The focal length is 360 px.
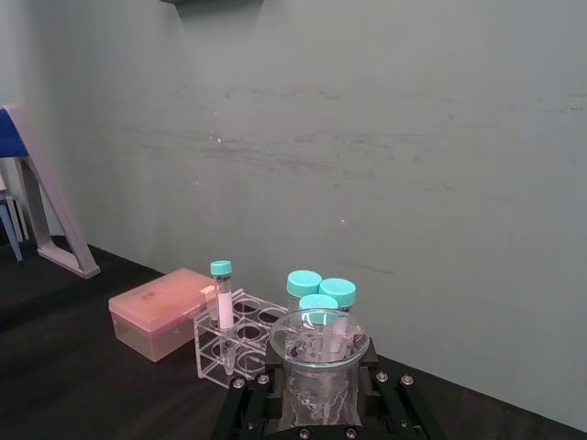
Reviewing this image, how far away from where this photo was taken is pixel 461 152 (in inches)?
22.73

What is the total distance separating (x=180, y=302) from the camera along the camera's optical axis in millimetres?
435

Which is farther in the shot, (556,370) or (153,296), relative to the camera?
(556,370)

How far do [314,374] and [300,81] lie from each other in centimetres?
64.4

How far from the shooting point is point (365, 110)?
2.100 ft

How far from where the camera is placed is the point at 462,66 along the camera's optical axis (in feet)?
1.784

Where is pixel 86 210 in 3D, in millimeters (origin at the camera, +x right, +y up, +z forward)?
(-720, 37, 1252)

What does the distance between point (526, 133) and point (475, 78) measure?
11.0 cm

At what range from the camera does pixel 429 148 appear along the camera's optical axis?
0.602m

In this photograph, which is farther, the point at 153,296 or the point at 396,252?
the point at 396,252

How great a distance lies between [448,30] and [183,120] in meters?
0.611

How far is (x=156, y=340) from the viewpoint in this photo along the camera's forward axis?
1.321ft

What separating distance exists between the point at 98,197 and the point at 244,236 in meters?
0.618

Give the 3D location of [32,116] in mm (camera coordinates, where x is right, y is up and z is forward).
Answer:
(-925, 370, 1269)

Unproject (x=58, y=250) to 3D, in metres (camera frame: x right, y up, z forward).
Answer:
(-0.437, -0.056, 0.665)

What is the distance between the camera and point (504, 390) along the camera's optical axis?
64.5cm

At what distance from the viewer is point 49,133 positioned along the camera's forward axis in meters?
1.235

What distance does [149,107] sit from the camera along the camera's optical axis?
3.071 feet

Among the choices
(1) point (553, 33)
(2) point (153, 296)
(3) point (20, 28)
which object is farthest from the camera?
(3) point (20, 28)

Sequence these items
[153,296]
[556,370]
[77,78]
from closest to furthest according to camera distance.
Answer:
[153,296], [556,370], [77,78]

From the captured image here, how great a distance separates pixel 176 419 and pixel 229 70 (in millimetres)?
669

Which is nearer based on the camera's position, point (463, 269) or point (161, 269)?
point (463, 269)

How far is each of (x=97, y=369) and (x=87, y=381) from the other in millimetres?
19
